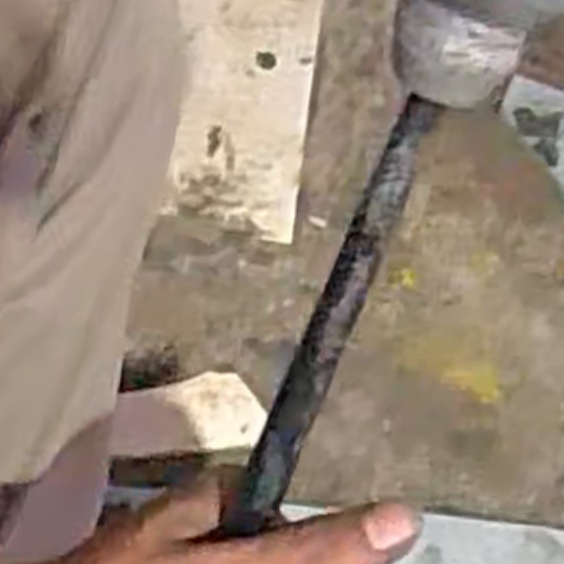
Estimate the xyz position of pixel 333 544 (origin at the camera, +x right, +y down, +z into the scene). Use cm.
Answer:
(1.3, 6.9, 33.3)

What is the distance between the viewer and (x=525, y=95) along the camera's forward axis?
829 mm

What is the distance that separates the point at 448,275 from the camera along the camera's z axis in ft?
2.608

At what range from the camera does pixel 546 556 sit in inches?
28.08

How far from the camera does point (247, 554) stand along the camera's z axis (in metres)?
0.324

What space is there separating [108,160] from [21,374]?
0.090 metres

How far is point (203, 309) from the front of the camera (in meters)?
0.775

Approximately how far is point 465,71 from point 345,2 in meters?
0.617

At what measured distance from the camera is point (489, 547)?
714 millimetres

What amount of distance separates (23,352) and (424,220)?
413 millimetres

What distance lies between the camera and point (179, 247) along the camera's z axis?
77.9cm

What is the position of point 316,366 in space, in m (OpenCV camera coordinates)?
(0.008, 0.020, 0.305)

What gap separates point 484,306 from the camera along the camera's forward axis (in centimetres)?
79.0

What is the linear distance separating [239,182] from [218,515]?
483 millimetres

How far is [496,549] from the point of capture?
714 mm

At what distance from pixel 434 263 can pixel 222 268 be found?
0.434 ft

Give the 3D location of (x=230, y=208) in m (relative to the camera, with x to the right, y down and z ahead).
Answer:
(-0.032, -0.046, 0.799)
